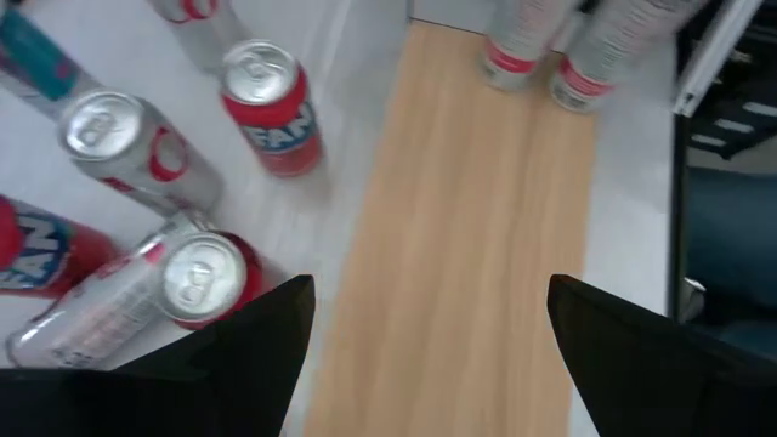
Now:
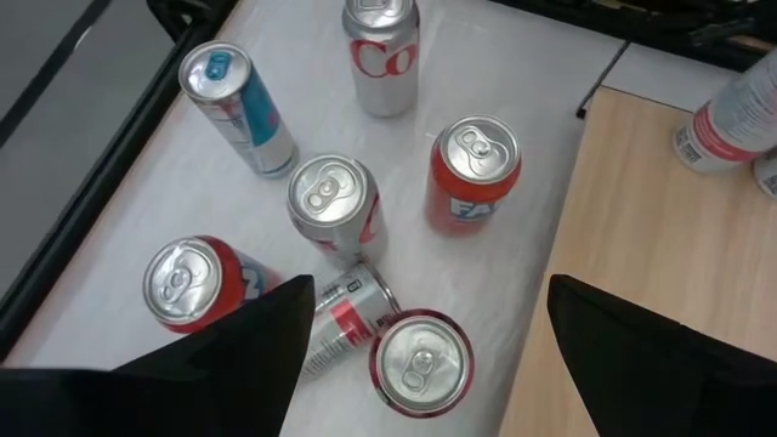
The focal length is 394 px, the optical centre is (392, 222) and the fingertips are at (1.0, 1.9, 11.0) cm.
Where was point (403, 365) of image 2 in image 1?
[182, 283]
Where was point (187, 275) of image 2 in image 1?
out of view
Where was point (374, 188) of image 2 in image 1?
[159, 122]
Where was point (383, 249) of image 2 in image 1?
[217, 196]
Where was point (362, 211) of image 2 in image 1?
[139, 143]
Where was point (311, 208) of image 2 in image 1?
[84, 144]
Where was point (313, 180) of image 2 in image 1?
[86, 117]
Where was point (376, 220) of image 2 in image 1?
[178, 158]
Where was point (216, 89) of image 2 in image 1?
out of view
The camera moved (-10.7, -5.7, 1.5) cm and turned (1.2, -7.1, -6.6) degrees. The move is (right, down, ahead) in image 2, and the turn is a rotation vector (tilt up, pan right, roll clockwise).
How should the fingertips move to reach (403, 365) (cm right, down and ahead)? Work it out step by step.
Match in image 1: (182, 283)
Lens distortion: small
Without the rotation = (182, 283) rotated by (-1.2, 7.1, 6.6) degrees = (235, 267)
Shift in x = 235 − 403 = -168 px
Pixels from centre = 235 − 392 = -157 px
Depth = (focal length × move right − pixels from centre × move ahead) ÷ shift = (394 × (-10.7) − (-157) × 1.5) ÷ (-168) = (-4215.8 − (-235.5)) ÷ (-168) = -3980.3 ÷ (-168) = 23.7 cm
Right of the camera = (x − centre x) × depth ÷ focal length = (403 − 392) × 23.7 ÷ 394 = 0.7 cm
Down from the camera = (y − centre y) × depth ÷ focal length = (365 − 222) × 23.7 ÷ 394 = 8.6 cm
Offset = (right, down, depth) − fingertips = (0.7, 8.6, 23.7) − (1.0, 1.9, 11.0) = (-0.3, 6.7, 12.7) cm
Would the fingertips close on that exact spot? no
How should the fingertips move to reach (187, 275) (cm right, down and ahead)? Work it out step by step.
Match in image 1: out of view, so can't triangulate
Depth by eye ≈ 24.9 cm
Right of the camera ≈ -13.1 cm
Down from the camera ≈ 3.4 cm
Offset = (right, down, depth) − fingertips = (-13.1, 3.4, 24.9) − (1.0, 1.9, 11.0) = (-14.1, 1.5, 13.9) cm
Would the fingertips close on that exact spot? no
